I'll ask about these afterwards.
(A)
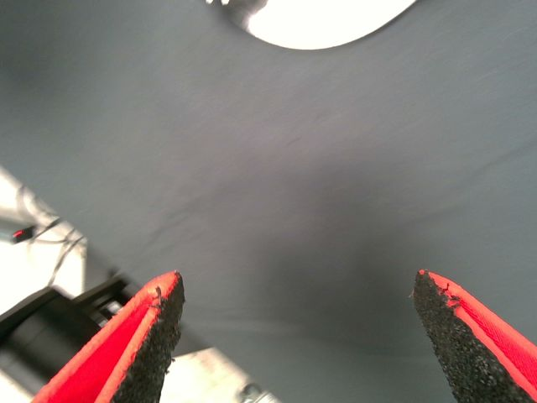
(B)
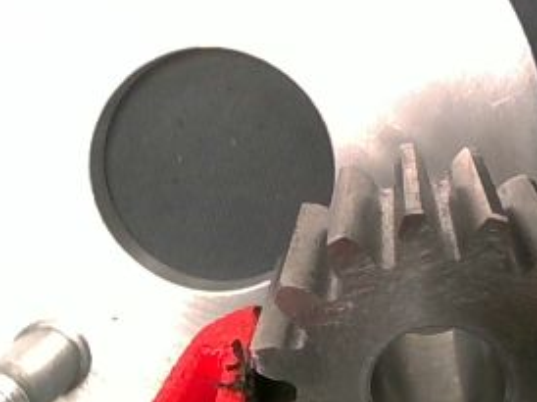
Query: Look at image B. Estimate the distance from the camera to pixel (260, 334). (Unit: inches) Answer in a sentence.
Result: The camera depth at pixel (260, 334) is 3.3 inches.
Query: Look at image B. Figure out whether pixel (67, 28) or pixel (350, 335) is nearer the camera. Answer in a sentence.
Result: Between pixel (350, 335) and pixel (67, 28), the lens is nearest to pixel (350, 335).
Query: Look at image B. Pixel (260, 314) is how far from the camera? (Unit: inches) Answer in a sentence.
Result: The camera depth at pixel (260, 314) is 3.6 inches.
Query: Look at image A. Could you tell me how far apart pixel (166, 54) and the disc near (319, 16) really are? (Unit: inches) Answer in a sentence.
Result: The distance of pixel (166, 54) from the disc near (319, 16) is about 3.6 inches.
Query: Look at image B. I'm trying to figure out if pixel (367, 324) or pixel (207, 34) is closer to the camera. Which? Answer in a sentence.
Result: Out of pixel (367, 324) and pixel (207, 34), closest to the camera is pixel (367, 324).
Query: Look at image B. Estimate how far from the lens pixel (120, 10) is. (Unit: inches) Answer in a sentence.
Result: Pixel (120, 10) has a depth from the camera of 5.9 inches.
